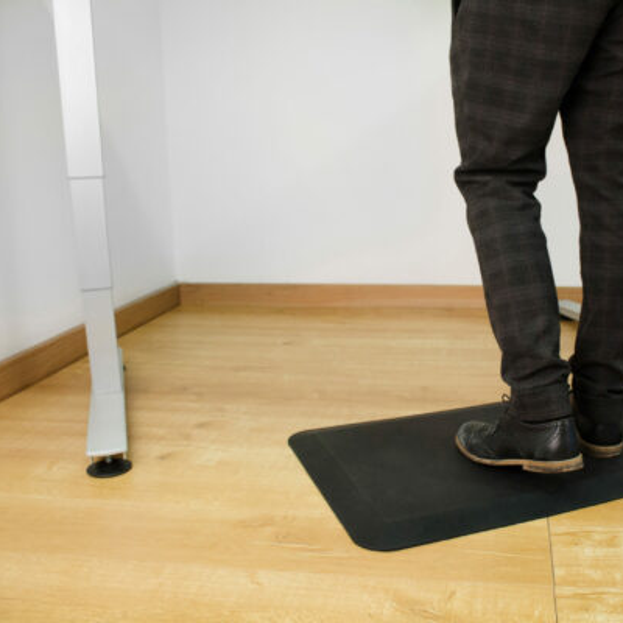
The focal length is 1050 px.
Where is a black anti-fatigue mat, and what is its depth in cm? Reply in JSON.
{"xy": [472, 496], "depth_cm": 213.0}
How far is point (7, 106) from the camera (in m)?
2.686
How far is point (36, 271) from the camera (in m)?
2.857
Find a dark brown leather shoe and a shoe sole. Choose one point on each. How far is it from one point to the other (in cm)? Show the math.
Dark brown leather shoe: at (522, 444), depth ~ 218.8 cm
Shoe sole: at (528, 463), depth ~ 218.1 cm
Gap across the image ~ 4.0 cm
Depth gap = 218.8 - 218.1 = 0.7 cm
Total distance = sqrt(gap across the image**2 + depth gap**2) = sqrt(4.0**2 + 0.7**2) = 4.1 cm
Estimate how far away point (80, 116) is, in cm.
230.0
